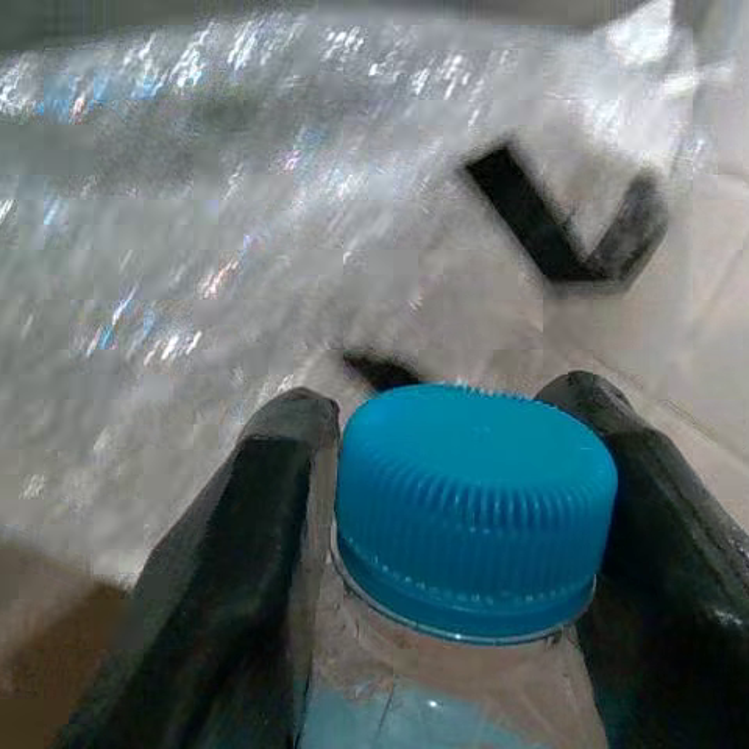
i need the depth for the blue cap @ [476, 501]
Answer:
2.4 in.
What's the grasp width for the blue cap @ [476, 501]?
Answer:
1.2 in.
